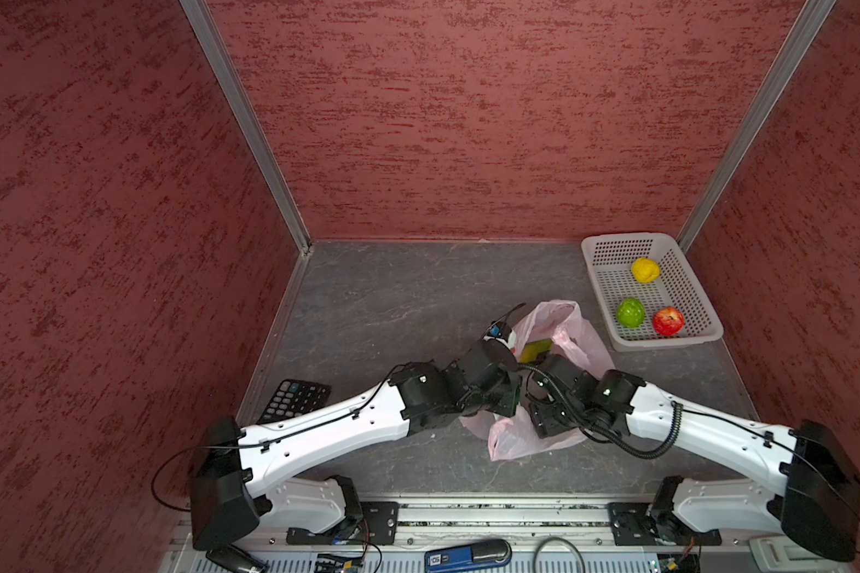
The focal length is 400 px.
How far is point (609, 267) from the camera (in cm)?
116.2
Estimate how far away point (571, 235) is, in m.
1.247
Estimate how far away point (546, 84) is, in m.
0.888
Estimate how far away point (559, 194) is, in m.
1.129
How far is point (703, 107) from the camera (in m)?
0.944
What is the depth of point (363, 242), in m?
1.236
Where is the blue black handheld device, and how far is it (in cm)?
(494, 551), 67.6 cm
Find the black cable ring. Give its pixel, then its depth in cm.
(555, 538), 73.6 cm
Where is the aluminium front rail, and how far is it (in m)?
(559, 525), 0.765 m
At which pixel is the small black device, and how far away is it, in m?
(243, 564), 0.684 m
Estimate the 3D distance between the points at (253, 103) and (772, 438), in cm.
115.4
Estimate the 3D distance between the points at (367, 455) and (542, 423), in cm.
38.1
